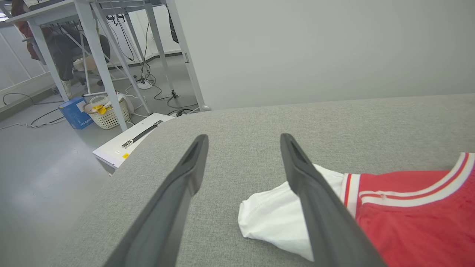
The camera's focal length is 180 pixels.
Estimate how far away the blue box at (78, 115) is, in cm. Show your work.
Real size ≈ 19.5 cm
Edges: (70, 100), (84, 127)
Size in the image = √((84 - 70)² + (127 - 100)²) = 30 px
Depth = focal length · real size / size in the image = 180 · 19.5 / 30 = 117.0 cm
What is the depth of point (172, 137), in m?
0.367
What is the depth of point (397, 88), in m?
0.523
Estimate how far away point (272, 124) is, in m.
0.337
